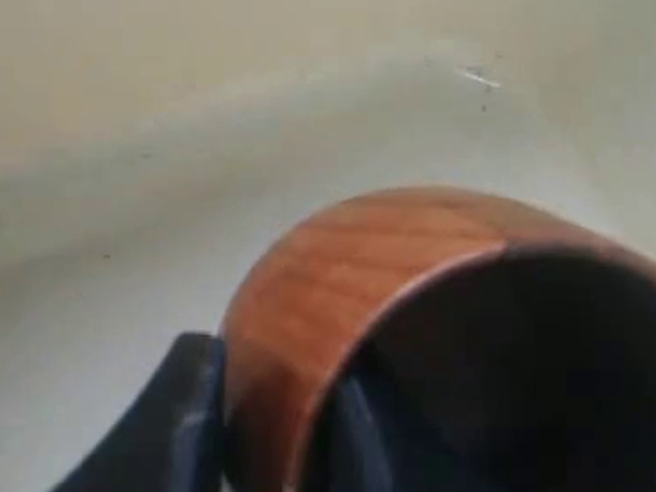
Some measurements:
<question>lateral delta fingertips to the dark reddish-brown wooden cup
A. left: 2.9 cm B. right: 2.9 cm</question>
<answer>B.</answer>
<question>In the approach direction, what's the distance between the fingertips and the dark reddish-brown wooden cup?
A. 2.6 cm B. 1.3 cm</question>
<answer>B.</answer>
